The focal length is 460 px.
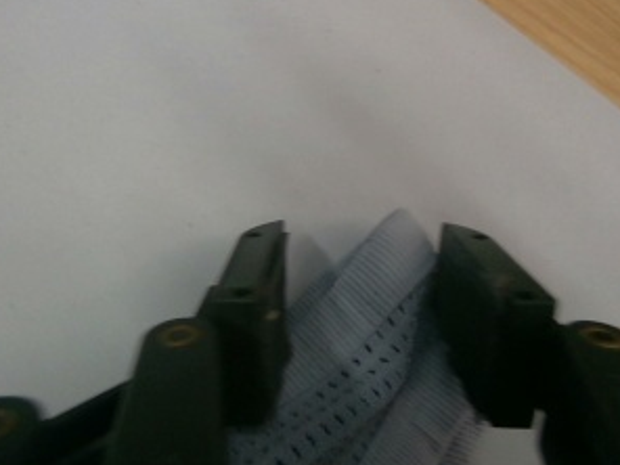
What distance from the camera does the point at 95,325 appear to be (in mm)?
106

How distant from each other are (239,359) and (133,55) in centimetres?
10.3

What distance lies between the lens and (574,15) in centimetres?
17.4

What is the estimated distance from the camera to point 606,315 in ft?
0.37

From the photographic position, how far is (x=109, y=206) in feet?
0.38

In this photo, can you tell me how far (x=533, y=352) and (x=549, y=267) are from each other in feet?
0.18

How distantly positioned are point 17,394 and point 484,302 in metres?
0.10

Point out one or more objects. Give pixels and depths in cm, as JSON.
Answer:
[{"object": "cloth", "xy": [365, 331], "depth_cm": 8.9}]

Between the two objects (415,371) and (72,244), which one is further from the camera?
(72,244)

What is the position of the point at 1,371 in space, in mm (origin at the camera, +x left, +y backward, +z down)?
(69, -101, 31)

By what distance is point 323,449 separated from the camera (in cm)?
8.1

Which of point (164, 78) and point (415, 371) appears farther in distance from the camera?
point (164, 78)

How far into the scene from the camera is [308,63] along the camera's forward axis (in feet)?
0.44

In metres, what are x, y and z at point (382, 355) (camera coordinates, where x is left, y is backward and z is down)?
(-0.014, -0.088, 0.024)

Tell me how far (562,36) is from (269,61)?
0.380 ft

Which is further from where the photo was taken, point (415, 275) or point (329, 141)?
point (329, 141)

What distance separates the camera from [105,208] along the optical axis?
11.6 cm

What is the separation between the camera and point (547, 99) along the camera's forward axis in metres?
0.14
